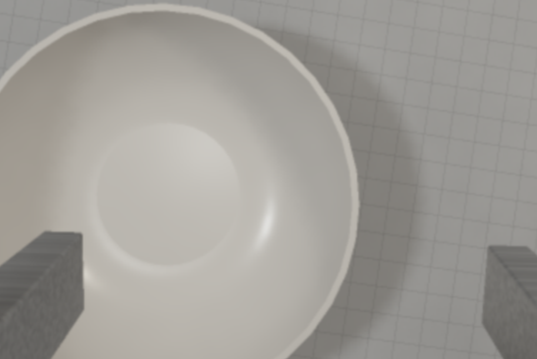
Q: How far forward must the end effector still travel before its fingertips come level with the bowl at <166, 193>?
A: 20.6 centimeters.
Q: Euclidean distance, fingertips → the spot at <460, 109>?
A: 24.9 centimeters.
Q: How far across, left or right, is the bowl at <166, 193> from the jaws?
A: 5.9 centimeters to the left.
